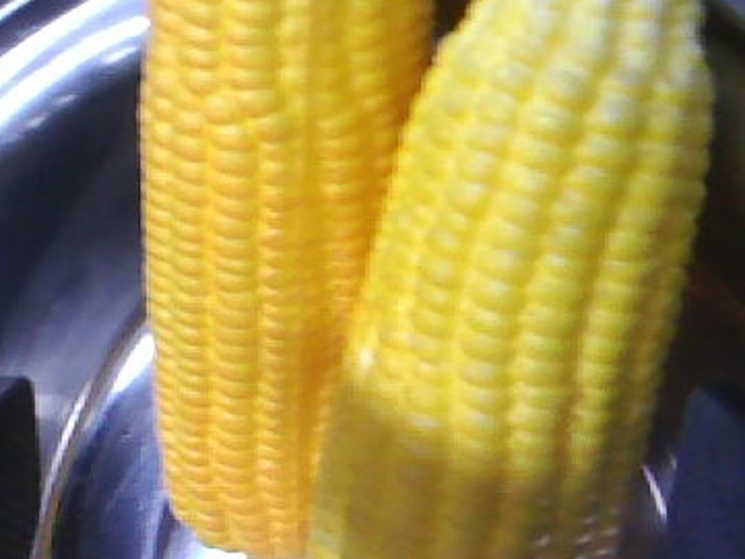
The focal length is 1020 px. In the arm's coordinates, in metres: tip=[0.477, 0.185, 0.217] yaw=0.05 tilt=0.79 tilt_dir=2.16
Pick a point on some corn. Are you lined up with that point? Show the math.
Corn: pixel (514, 320)
Spot straight below the gripper: (467, 471)
Error right in the image ~ 0.011 m
Error up in the image ~ 0.019 m
Image right, in the arm's axes = (cos(yaw), sin(yaw)) = (cos(0.05), sin(0.05)) = (0.999, 0.050)
Image up, in the arm's axes = (-sin(yaw), cos(yaw)) = (-0.050, 0.999)
Move = error right * image right + error up * image up = 0.011 * (0.999, 0.050) + 0.019 * (-0.050, 0.999) = (0.010, 0.020) m
New position = tip + move = (0.477, 0.185) + (0.010, 0.020) = (0.487, 0.205) m
Distance to move = sqrt(0.010**2 + 0.020**2) = 0.022 m
Lined up (within 0.02 m)? 0.022 >= 0.02, so no
